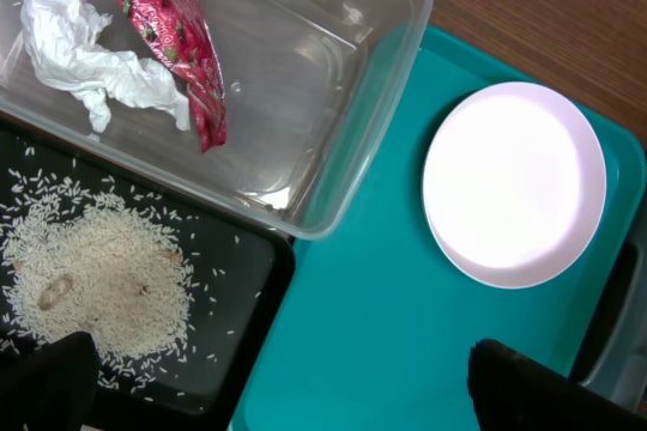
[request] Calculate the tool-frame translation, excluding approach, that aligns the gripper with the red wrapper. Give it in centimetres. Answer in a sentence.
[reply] It needs 9 cm left and 7 cm up.
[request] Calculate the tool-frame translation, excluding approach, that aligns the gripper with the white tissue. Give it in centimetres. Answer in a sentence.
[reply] It needs 14 cm left and 4 cm up.
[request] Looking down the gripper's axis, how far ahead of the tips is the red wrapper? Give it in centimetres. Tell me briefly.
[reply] About 24 cm along the axis.
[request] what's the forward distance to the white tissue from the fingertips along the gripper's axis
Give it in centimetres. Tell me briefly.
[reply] Something like 22 cm.
